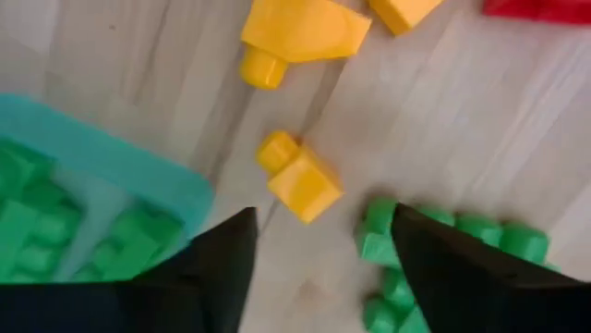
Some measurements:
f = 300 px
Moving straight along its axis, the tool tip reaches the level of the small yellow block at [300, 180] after 7 cm.
